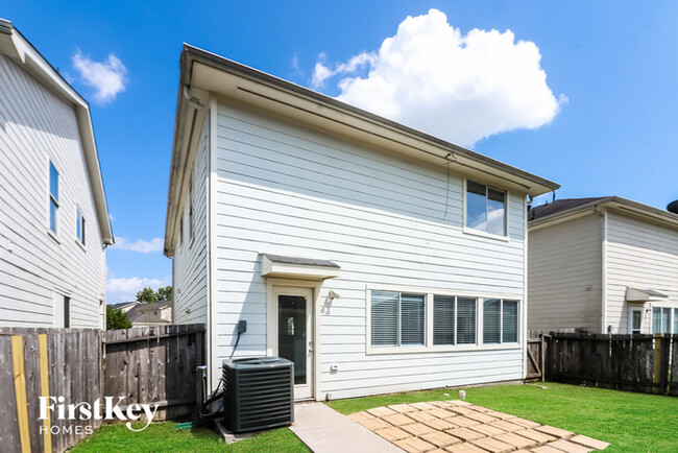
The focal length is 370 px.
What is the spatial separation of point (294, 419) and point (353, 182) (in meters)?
3.94

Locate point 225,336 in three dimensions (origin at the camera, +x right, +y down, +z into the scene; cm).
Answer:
(-161, 156, 525)

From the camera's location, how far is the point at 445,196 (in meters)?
8.06

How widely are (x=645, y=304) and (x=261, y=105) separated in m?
13.1

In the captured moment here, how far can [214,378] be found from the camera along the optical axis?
5.12 m

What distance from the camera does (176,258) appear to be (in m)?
12.9

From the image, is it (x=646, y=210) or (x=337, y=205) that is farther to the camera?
(x=646, y=210)

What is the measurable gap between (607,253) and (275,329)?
10.4m

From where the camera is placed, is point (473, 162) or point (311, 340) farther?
point (473, 162)

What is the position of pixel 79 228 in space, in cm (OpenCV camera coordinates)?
(-698, 4, 996)

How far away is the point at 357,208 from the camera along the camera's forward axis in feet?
22.1

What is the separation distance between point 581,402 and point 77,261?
11.7 meters

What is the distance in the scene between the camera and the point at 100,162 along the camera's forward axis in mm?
11703

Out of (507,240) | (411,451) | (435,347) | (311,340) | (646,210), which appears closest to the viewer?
(411,451)

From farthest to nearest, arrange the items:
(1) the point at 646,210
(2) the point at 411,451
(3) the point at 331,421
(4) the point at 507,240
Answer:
(1) the point at 646,210
(4) the point at 507,240
(3) the point at 331,421
(2) the point at 411,451

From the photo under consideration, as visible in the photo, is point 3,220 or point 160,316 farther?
point 160,316

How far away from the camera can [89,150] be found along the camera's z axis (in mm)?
10719

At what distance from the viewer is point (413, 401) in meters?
6.14

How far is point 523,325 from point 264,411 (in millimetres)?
7102

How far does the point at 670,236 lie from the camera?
1291 cm

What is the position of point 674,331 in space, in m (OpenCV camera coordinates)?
(11.45, 3.58, 12.63)

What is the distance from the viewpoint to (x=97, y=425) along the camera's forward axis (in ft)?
15.2

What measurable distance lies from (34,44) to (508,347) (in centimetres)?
1106
